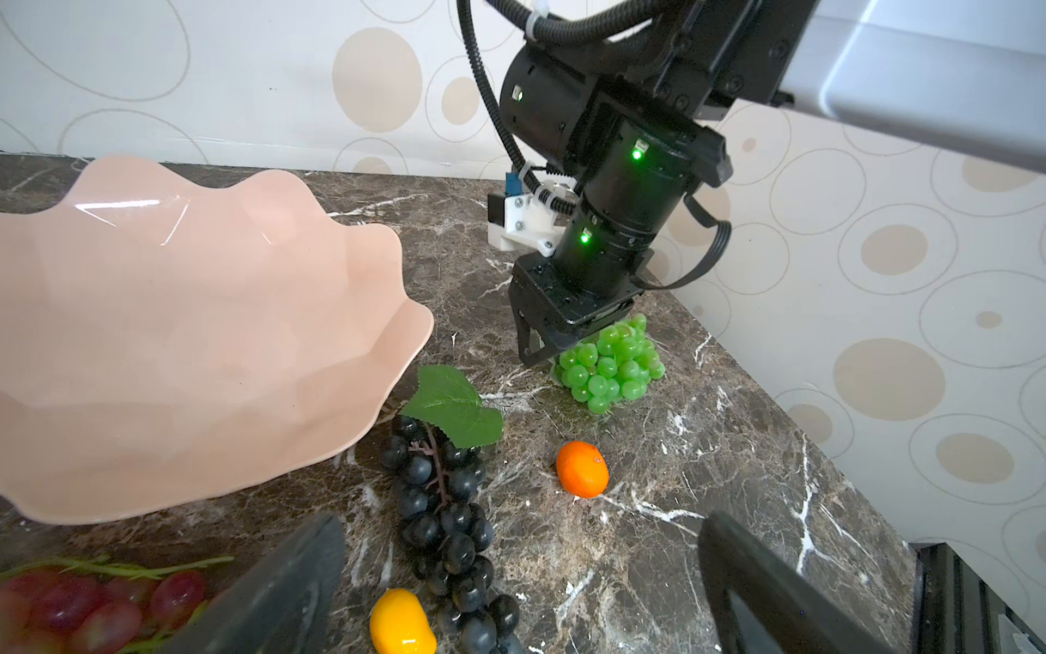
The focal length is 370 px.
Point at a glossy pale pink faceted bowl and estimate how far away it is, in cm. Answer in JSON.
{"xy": [216, 330], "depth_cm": 26.2}
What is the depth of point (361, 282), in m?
0.311
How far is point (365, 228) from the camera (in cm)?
31.0
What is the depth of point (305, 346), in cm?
28.1
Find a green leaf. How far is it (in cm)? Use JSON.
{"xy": [444, 403], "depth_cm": 26.3}
